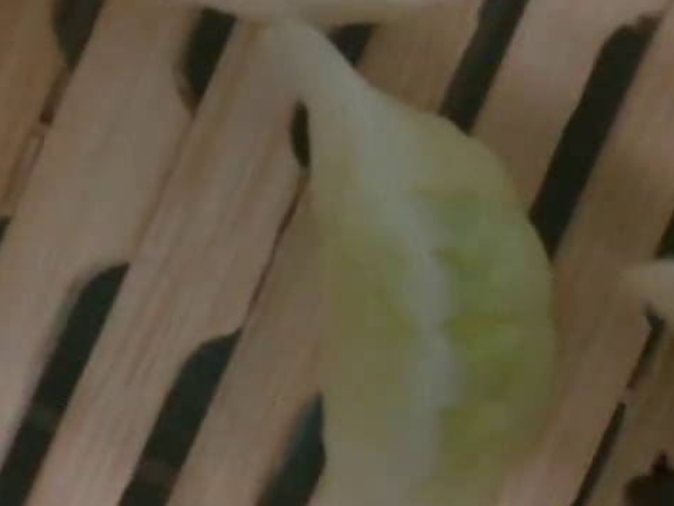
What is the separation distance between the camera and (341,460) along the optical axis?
12.6 cm

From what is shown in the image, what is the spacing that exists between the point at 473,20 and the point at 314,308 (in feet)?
0.118

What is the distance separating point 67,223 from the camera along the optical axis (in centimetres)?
14.6

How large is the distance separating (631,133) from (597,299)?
1.8cm

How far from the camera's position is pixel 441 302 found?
117 mm

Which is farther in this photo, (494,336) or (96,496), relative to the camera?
(96,496)

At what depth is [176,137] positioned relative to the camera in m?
0.145

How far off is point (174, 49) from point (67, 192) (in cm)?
2.0

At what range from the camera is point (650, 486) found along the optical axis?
10.6 cm

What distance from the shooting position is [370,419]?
0.400 ft

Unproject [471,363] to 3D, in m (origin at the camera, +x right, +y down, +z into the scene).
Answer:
(0.012, 0.010, 0.119)

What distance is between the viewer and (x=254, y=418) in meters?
0.144

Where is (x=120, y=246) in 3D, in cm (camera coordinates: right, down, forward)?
(-2.4, -0.1, 14.6)

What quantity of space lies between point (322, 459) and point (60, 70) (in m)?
0.052

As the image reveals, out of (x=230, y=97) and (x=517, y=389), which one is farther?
(x=230, y=97)

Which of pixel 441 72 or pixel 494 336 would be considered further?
pixel 441 72

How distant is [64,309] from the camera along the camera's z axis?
147mm

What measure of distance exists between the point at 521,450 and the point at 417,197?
0.029 m

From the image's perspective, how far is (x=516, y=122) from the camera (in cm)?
14.0

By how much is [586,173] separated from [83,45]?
5.8 cm

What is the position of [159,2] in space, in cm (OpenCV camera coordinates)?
(-2.0, -2.8, 14.5)
